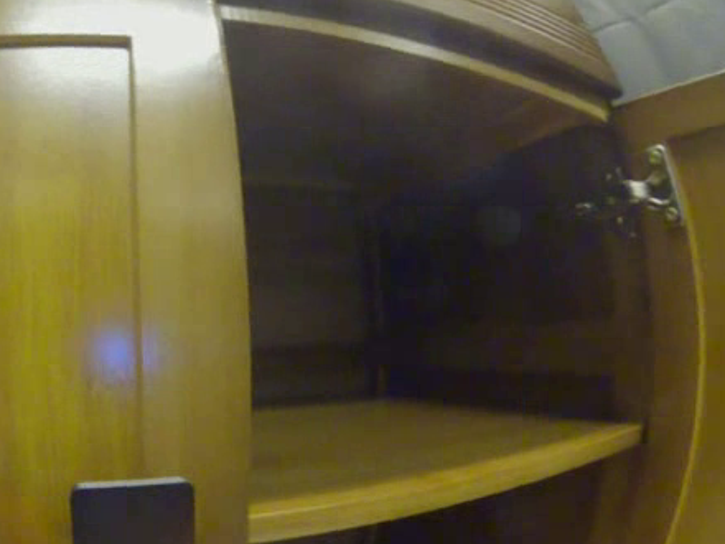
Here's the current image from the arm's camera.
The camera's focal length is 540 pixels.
The photo places point column 224, row 211 at a depth of 16.1 cm.
Seen from the camera, the bare inner shelf seen at column 407, row 465 lies at a depth of 24.5 cm.
Comparing point column 30, row 305 with point column 139, row 543, the object at greater depth is point column 30, row 305.
